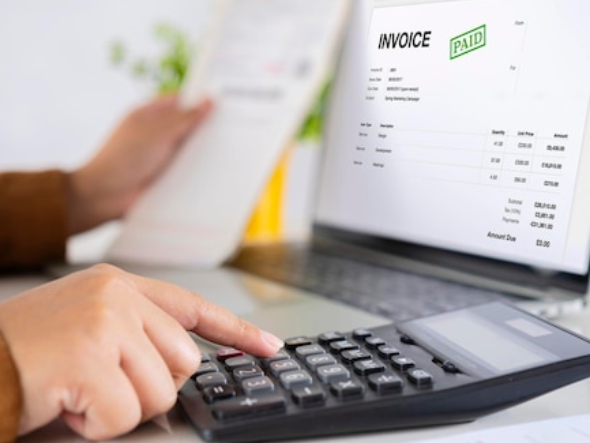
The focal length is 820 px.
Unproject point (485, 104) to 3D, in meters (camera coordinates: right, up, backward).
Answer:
(0.13, 0.08, -0.56)

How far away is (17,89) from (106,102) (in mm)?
215

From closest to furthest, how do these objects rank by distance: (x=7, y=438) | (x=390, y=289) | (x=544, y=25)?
(x=7, y=438), (x=544, y=25), (x=390, y=289)

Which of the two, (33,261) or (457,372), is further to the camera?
(33,261)

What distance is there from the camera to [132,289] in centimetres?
42

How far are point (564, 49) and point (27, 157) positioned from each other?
4.99 ft

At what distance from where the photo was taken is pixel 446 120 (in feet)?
1.89

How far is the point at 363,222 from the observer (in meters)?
0.74

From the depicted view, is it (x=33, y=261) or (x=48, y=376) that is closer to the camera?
(x=48, y=376)

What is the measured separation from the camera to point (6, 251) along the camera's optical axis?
0.79m

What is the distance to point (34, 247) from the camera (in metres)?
0.80

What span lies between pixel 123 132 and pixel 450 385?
0.60 meters

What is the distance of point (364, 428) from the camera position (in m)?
0.40

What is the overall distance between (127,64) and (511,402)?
63.8 inches

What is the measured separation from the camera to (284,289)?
73 centimetres

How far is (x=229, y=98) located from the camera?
920 millimetres

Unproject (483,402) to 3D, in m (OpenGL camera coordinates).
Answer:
(0.10, -0.09, -0.42)

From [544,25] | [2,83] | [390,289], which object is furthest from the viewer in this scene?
[2,83]

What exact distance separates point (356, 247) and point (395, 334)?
321 millimetres

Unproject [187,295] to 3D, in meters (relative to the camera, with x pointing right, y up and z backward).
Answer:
(-0.06, -0.04, -0.46)

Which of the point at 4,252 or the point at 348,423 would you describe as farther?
the point at 4,252

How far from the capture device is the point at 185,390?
0.42m

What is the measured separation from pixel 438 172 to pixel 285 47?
1.27ft
